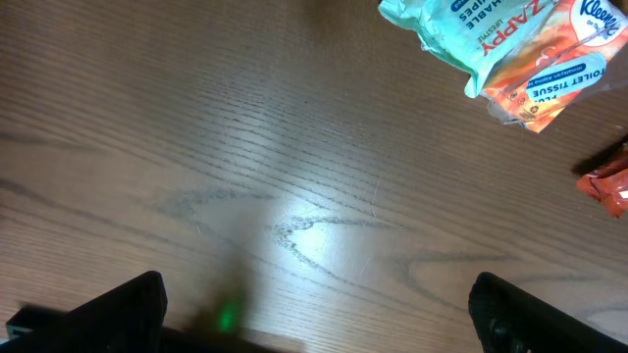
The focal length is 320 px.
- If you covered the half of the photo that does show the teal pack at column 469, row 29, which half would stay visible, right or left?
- Left
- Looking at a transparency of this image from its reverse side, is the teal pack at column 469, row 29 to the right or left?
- Left
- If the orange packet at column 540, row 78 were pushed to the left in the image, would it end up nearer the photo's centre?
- Yes
